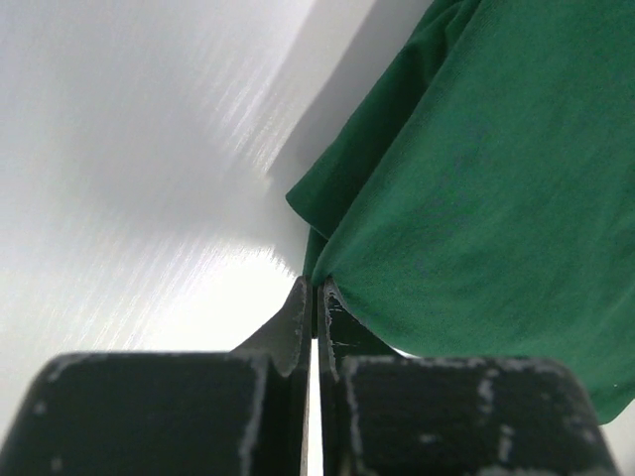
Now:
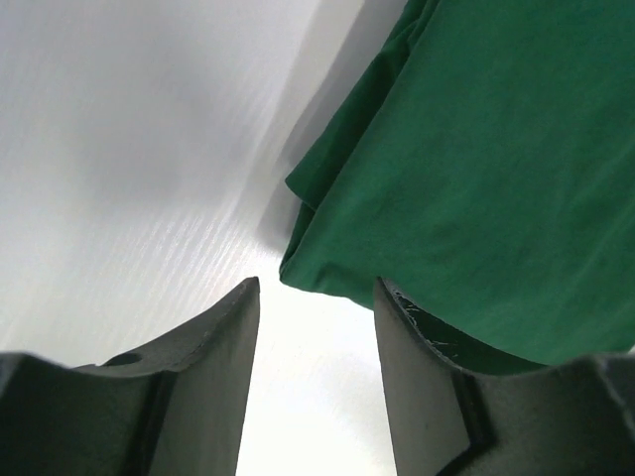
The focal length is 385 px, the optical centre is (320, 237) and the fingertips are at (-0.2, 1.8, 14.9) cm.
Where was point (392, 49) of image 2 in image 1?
[425, 38]
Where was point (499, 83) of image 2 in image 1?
[550, 87]
